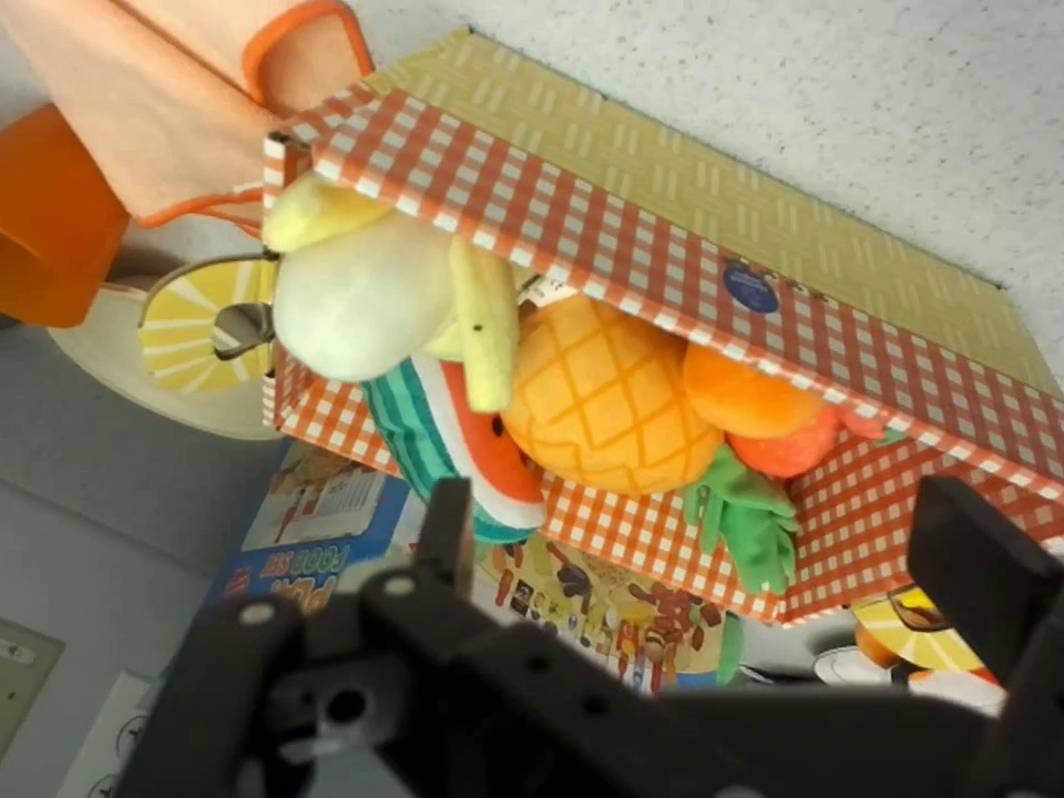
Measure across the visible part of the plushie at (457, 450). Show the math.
True size: about 4.5 cm
Edges: (409, 484), (499, 423)
Apparent size = sqrt((499 - 409)^2 + (484 - 423)^2) = 109 px
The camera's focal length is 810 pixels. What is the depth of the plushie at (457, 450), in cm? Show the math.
Depth = focal length * true size / apparent size = 810 * 4.5 / 109 = 33.4 cm
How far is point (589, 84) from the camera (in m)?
0.28
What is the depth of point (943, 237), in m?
0.29
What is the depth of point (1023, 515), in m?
0.27
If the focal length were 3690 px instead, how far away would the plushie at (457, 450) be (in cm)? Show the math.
Depth = focal length * true size / apparent size = 3690 * 4.5 / 109 = 152.3 cm
